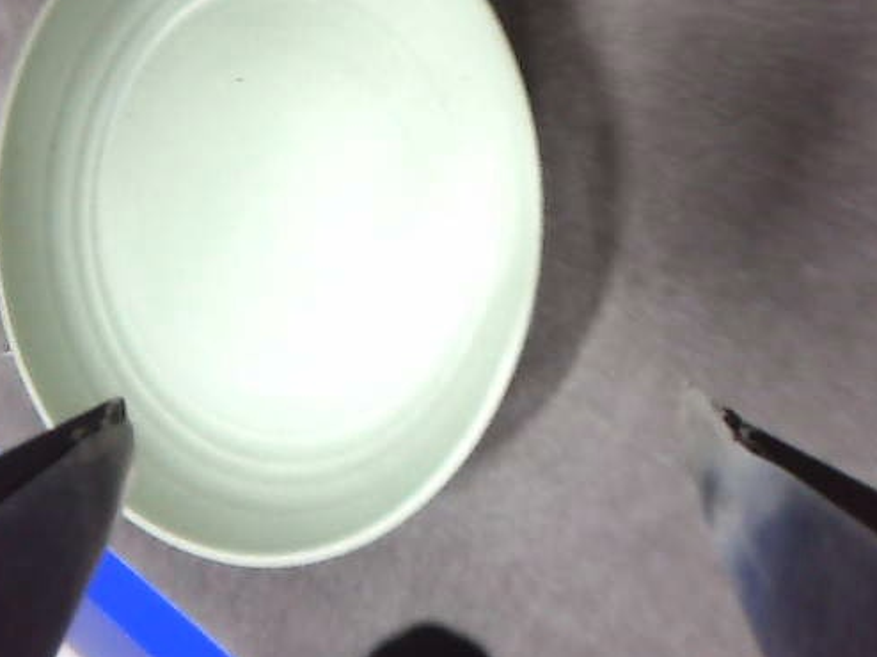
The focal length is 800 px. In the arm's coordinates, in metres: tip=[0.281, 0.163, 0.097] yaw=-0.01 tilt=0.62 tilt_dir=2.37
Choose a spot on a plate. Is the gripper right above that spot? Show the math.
Plate: pixel (268, 197)
Going straight down, the gripper lands at: (562, 378)
Offset right in the image ≈ -0.091 m
Offset up in the image ≈ 0.050 m
Image right, in the arm's axes = (cos(yaw), sin(yaw)) = (cos(-0.01), sin(-0.01)) = (1.000, -0.010)
Image up, in the arm's axes = (-sin(yaw), cos(yaw)) = (0.010, 1.000)
Move = offset right · image right + offset up · image up = -0.091 · (1.000, -0.010) + 0.050 · (0.010, 1.000) = (-0.090, 0.051) m
Target = tip + move = (0.281, 0.163) + (-0.090, 0.051) = (0.191, 0.214) m
Length of the move = √((-0.090)² + 0.051²) = 0.103 m
Lined up (within 0.02 m)? 0.103 ≥ 0.02, so no
